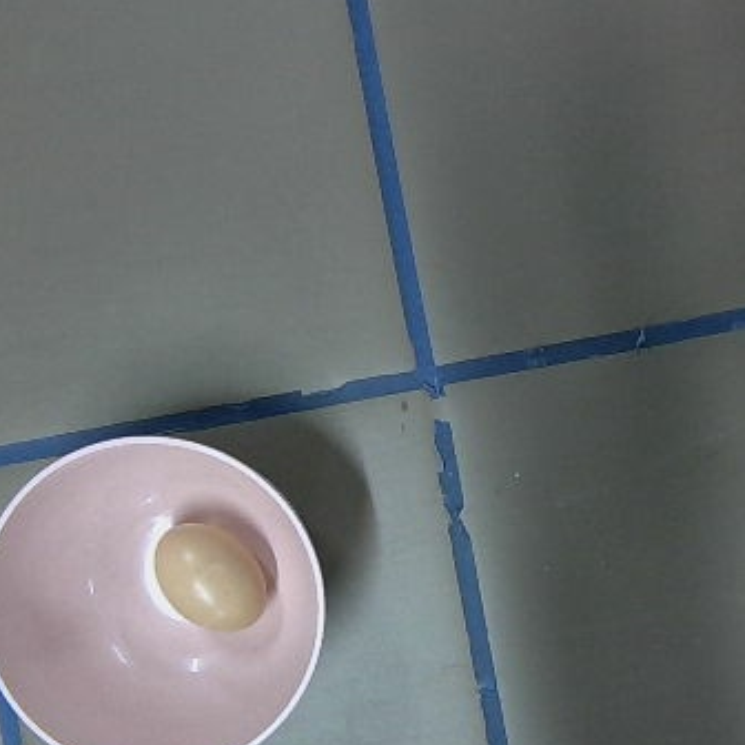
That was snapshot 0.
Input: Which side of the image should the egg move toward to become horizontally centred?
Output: right
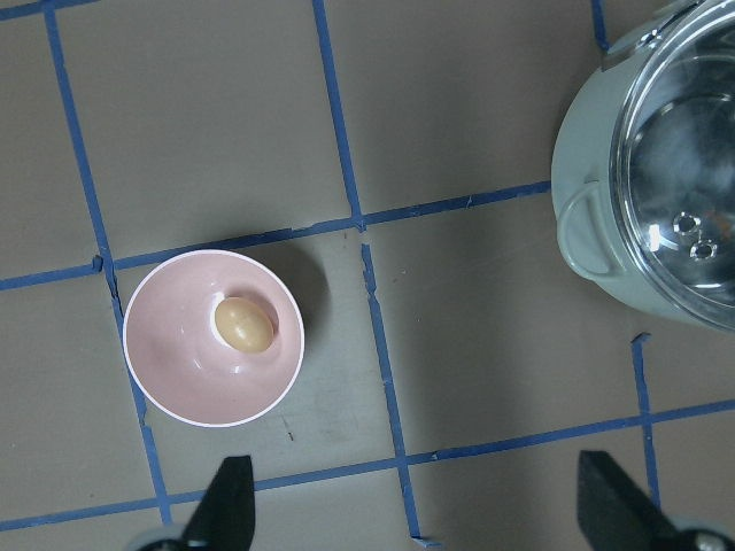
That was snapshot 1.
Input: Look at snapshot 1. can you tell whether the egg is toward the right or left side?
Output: left
